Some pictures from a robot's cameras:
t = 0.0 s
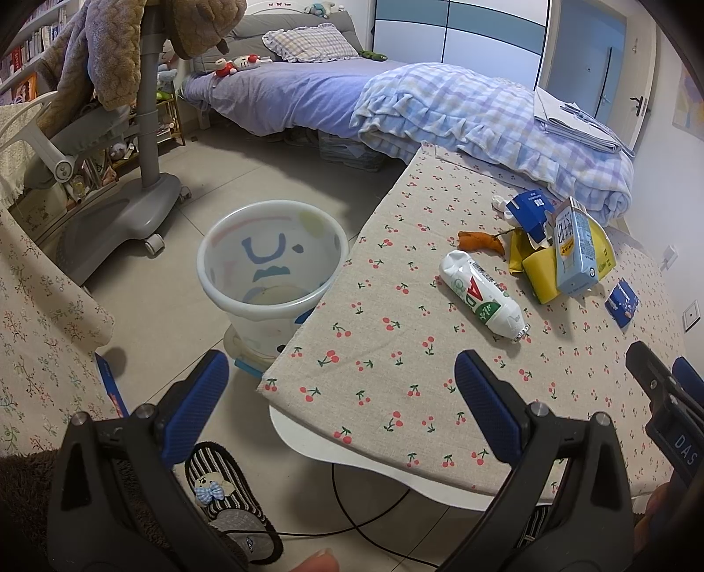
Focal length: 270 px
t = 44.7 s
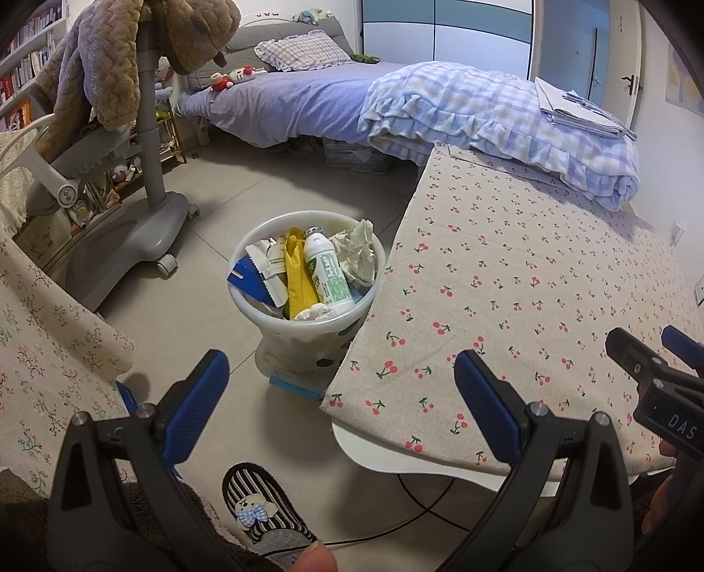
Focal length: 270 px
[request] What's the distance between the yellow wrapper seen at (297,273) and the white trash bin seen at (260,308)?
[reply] 5.5 centimeters
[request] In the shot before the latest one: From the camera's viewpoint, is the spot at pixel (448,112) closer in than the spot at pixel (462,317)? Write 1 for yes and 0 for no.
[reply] 0
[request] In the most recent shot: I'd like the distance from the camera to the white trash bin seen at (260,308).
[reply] 28.0 centimeters
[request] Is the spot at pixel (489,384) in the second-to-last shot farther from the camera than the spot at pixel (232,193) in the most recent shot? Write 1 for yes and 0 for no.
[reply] 0
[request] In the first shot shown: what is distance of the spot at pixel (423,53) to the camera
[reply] 179.9 centimeters
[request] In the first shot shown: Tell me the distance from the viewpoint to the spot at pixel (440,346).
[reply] 23.1 centimeters
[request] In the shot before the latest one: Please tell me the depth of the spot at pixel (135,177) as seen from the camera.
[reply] 107.7 centimeters
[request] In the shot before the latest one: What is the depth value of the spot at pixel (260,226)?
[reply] 38.5 centimeters
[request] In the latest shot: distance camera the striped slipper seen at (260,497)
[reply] 30.6 centimeters
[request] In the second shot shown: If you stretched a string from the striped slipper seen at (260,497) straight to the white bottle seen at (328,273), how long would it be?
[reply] 36.7 centimeters
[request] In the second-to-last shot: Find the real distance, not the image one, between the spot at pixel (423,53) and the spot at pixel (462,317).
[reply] 270.9 centimeters
